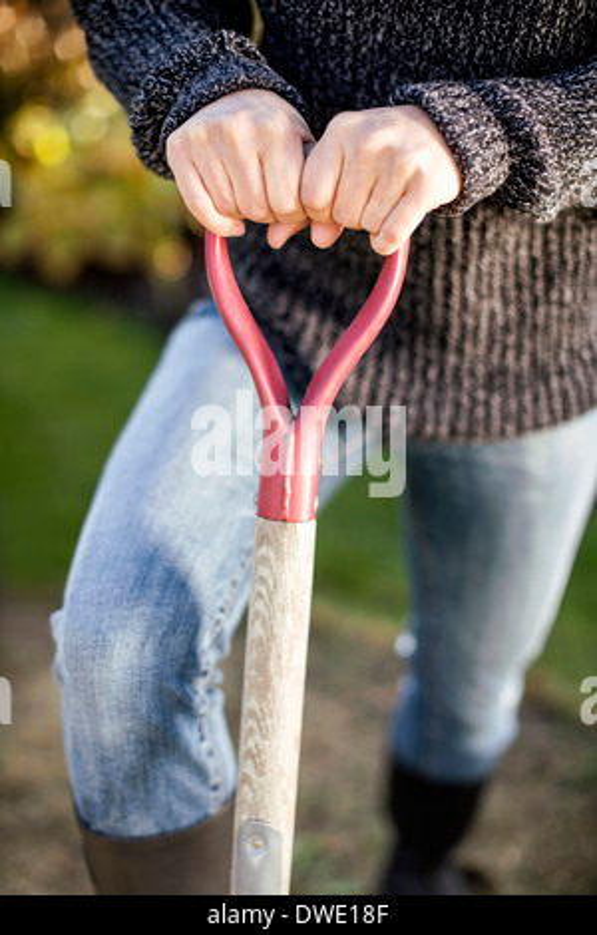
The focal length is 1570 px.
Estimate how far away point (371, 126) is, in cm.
93.1
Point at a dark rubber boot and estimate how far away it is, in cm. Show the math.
Location: (164, 860)
Opposite edges: (88, 868), (231, 852)
Size in the image = sqrt((231 - 88)^2 + (868 - 852)^2) = 144 px
Real size ≈ 9.9 cm
Distance from the camera = focal length * real size / size in the image = 1570 * 9.9 / 144 = 107.9 cm
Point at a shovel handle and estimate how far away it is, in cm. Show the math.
Location: (283, 573)
Opposite edges: (223, 245), (259, 890)
Size in the image = sqrt((259 - 223)^2 + (890 - 245)^2) = 646 px
Real size ≈ 40.9 cm
Distance from the camera = focal length * real size / size in the image = 1570 * 40.9 / 646 = 99.4 cm
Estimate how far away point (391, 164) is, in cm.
92.9
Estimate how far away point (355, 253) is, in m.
1.133
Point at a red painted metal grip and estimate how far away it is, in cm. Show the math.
Location: (319, 392)
Opposite edges: (223, 239), (291, 522)
Size in the image = sqrt((291 - 223)^2 + (522 - 239)^2) = 291 px
Real size ≈ 18.1 cm
Distance from the camera = focal length * real size / size in the image = 1570 * 18.1 / 291 = 97.7 cm
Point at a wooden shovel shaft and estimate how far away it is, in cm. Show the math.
Location: (273, 705)
Opposite edges: (261, 892), (285, 526)
Size in the image = sqrt((285 - 261)^2 + (892 - 526)^2) = 367 px
Real size ≈ 23.4 cm
Distance from the camera = focal length * real size / size in the image = 1570 * 23.4 / 367 = 100.1 cm
